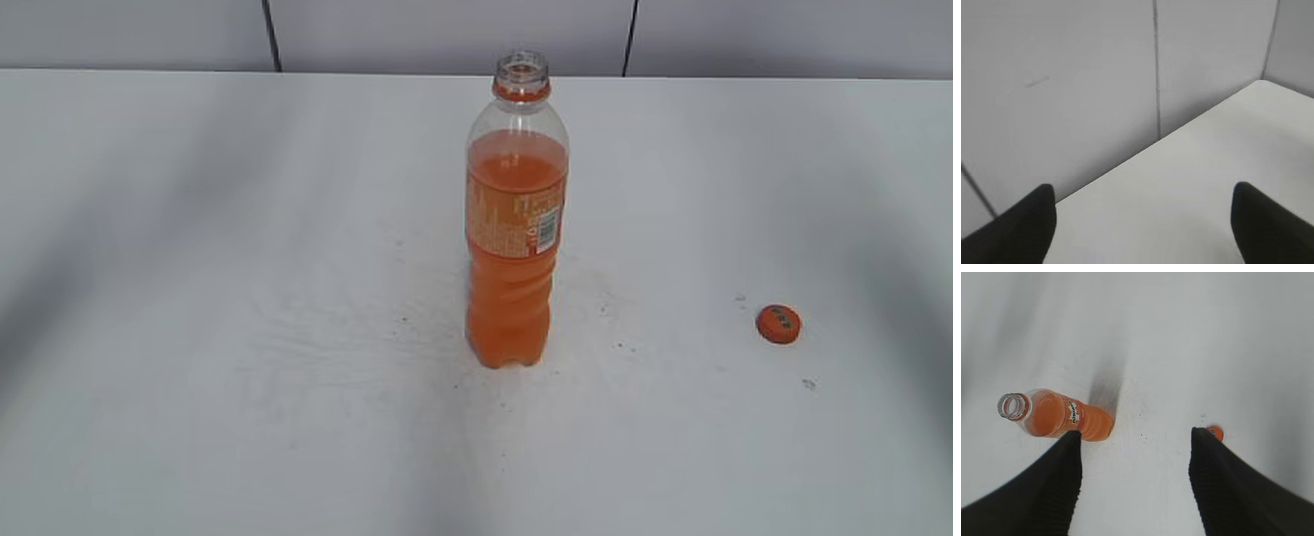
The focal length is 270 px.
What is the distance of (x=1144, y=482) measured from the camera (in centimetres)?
46.4

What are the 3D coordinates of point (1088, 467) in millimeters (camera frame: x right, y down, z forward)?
(-93, 136, 497)

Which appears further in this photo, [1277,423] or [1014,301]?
[1014,301]

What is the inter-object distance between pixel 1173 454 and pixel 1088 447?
159mm

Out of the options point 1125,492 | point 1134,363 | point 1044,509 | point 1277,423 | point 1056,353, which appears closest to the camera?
point 1044,509

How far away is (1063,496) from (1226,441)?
386mm

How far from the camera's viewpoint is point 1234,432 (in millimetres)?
439

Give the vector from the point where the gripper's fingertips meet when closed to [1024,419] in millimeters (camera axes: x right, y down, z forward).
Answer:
(-124, 2, 176)

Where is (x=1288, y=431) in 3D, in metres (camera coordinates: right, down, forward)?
(0.230, 0.058, 0.417)

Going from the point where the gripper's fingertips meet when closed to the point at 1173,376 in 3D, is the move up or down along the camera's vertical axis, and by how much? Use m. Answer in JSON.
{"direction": "up", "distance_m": 0.057}

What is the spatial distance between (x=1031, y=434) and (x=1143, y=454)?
0.691 feet

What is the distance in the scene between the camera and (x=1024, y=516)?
2.44 inches

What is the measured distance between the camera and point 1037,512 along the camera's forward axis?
7.0cm

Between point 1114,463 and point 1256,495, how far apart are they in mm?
431

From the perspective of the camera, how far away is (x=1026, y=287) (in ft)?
2.03

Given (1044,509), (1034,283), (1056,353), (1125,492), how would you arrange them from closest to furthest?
(1044,509) → (1125,492) → (1056,353) → (1034,283)

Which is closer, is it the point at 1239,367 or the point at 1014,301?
the point at 1239,367

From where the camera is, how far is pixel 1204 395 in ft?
1.52

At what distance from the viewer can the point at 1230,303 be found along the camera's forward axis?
0.48 meters

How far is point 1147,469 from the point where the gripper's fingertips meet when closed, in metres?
0.36

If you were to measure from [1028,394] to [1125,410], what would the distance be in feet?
0.69

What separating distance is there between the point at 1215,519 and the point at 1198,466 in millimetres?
22

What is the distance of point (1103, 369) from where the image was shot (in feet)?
1.73

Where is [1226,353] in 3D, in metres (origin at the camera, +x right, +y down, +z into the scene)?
(0.150, -0.070, 0.466)

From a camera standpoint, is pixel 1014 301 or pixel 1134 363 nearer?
pixel 1134 363

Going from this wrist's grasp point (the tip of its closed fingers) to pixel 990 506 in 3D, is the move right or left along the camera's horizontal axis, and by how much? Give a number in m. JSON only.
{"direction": "left", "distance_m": 0.035}

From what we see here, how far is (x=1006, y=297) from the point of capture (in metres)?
0.63
